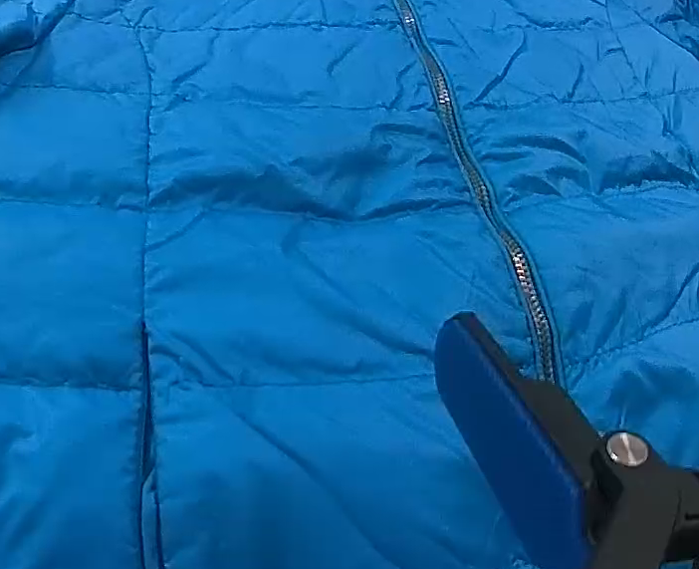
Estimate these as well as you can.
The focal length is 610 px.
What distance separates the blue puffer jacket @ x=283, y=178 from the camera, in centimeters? That's 21.5 centimeters.
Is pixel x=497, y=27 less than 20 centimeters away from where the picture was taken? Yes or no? no
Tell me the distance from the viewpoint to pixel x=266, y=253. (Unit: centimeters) Its depth is about 19.7 centimeters.
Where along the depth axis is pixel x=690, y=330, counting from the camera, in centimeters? It's roughly 20.9 centimeters from the lens.
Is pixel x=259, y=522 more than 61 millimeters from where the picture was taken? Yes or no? yes
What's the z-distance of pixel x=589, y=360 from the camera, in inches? It's 7.9 inches away.
